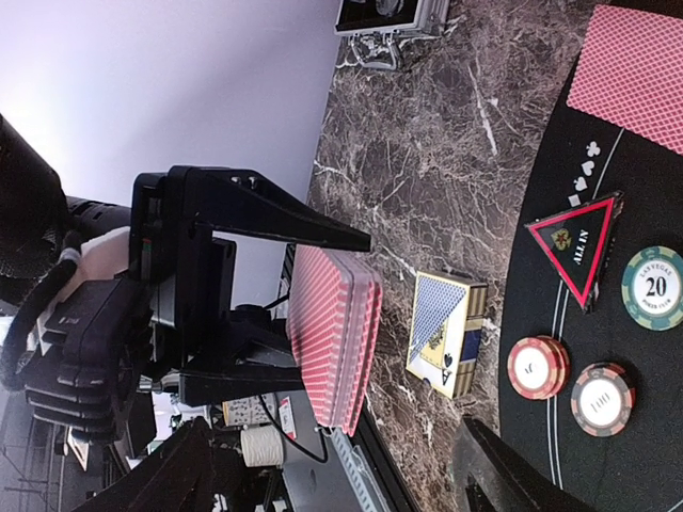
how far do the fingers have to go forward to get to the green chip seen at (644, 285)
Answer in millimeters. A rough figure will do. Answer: 52 mm
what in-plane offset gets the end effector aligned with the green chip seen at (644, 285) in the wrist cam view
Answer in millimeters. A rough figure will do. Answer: 152 mm to the right, then 17 mm up
